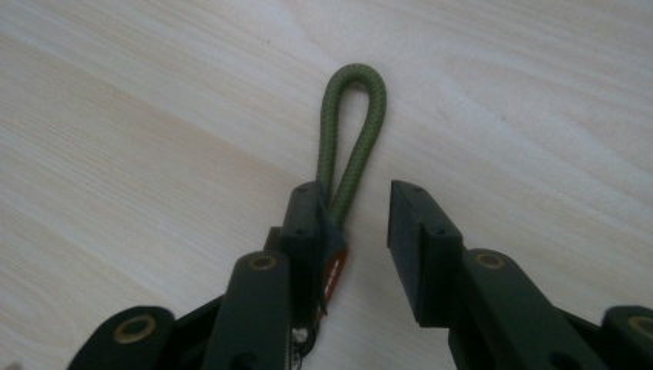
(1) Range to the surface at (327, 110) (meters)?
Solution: 0.131 meters
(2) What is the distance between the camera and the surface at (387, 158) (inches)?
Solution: 5.2 inches
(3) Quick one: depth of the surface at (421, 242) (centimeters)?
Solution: 7.6 centimeters
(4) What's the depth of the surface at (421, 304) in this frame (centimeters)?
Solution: 7.7 centimeters
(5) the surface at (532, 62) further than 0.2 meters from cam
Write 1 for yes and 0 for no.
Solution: 0
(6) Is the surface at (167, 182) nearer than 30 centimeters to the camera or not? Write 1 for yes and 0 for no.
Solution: 1
